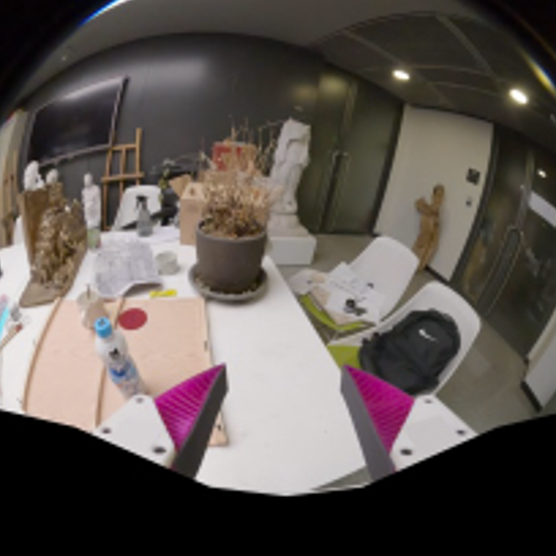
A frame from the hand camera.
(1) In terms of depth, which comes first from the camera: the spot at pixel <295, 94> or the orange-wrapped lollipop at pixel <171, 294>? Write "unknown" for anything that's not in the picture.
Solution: unknown
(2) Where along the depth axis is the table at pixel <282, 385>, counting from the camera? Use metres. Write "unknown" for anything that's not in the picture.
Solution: approx. 0.50 m
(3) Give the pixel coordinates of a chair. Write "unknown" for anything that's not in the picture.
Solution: <445, 309>
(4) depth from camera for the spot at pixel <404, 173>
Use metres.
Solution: approx. 3.34 m
